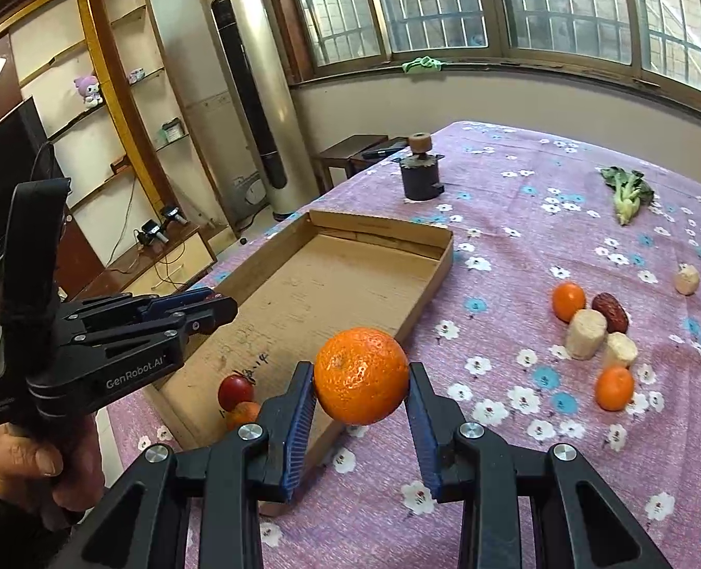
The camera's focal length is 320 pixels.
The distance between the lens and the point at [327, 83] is 168.4cm.
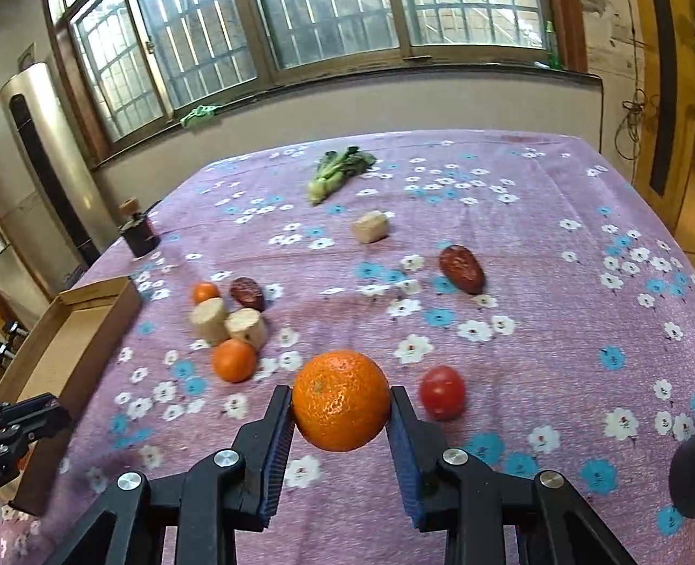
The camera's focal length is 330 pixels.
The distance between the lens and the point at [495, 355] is 21.0cm.
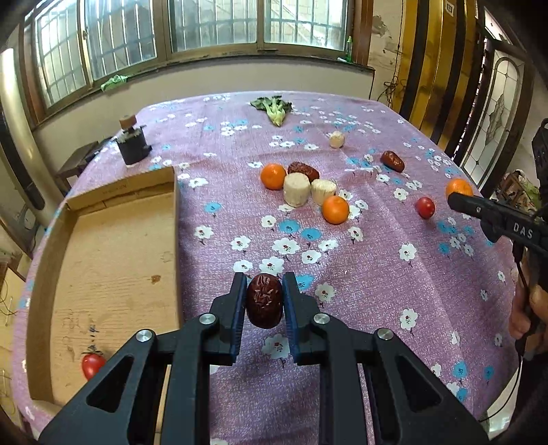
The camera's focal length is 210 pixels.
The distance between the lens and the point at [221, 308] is 8.9cm.
